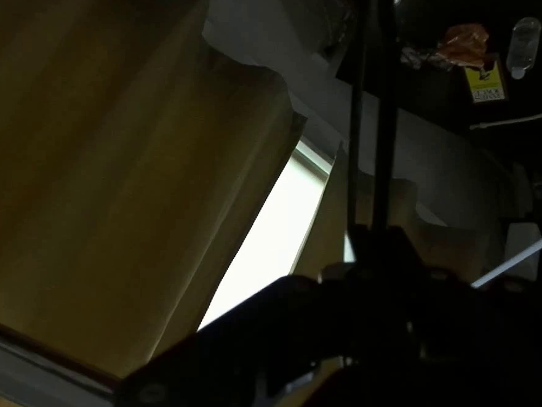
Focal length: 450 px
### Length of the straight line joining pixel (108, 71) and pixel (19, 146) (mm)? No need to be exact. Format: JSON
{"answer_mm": 281}

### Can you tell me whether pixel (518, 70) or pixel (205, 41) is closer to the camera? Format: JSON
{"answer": "pixel (518, 70)"}

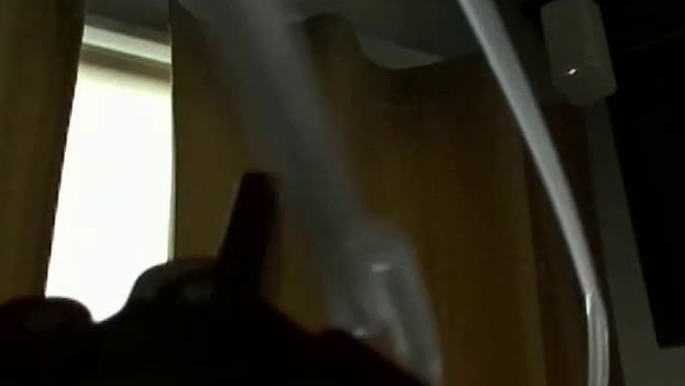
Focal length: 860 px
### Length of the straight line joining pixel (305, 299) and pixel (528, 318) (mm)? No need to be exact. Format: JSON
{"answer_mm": 384}

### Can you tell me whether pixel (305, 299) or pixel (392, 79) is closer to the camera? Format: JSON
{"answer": "pixel (305, 299)"}

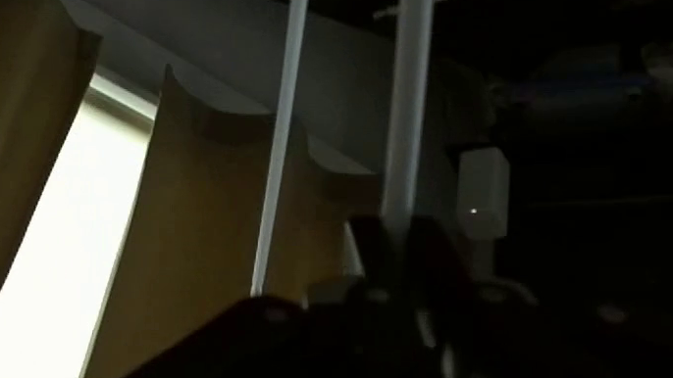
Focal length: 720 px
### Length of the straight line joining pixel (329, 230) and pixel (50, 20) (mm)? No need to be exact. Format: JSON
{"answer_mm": 738}

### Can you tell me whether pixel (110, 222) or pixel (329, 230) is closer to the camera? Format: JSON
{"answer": "pixel (110, 222)"}

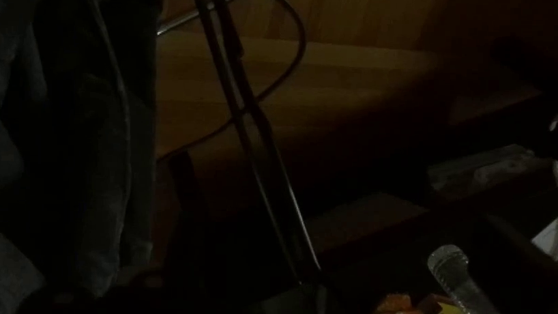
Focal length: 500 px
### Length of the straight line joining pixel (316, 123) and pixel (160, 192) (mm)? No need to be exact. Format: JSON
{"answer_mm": 403}

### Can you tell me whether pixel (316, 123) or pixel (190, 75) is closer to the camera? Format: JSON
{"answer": "pixel (190, 75)"}

